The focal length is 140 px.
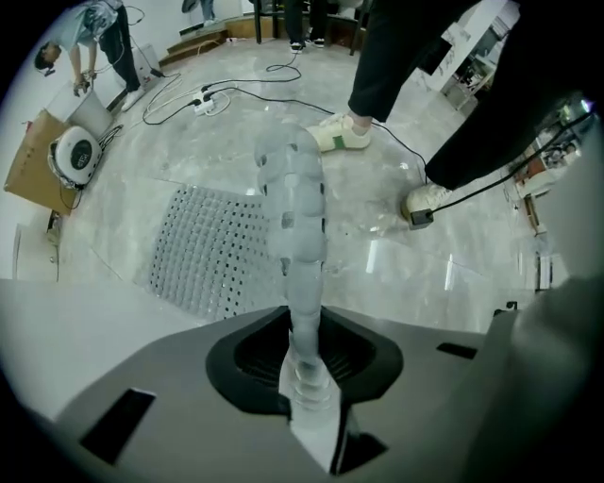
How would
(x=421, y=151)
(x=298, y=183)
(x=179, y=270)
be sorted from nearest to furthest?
(x=298, y=183) → (x=179, y=270) → (x=421, y=151)

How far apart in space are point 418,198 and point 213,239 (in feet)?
2.10

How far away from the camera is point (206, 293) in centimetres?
32.7

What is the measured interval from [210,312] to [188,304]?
0.245ft

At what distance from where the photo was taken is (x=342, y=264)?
0.37m

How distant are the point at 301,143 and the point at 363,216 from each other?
385mm

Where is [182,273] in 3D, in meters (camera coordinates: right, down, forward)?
(-0.335, 0.094, 0.329)

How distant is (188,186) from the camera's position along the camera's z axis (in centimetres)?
37.3

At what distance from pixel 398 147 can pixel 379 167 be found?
19.0 cm

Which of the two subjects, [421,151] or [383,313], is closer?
[383,313]

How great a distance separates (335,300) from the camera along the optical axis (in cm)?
35.6

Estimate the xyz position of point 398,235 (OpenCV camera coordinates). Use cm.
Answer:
(30.9, -1.5, 40.4)

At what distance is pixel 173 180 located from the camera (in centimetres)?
37.5

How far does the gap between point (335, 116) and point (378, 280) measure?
0.52 m

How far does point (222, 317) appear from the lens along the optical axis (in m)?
0.32

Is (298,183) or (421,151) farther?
(421,151)

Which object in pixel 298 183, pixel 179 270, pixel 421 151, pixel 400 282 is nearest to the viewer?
pixel 298 183

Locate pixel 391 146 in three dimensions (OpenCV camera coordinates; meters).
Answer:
(0.368, -0.385, 0.471)

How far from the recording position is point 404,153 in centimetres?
47.3

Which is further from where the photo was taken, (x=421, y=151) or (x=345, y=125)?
(x=421, y=151)

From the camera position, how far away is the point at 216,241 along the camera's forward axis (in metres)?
0.35

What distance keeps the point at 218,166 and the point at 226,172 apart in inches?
1.61

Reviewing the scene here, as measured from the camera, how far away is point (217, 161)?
1.303ft
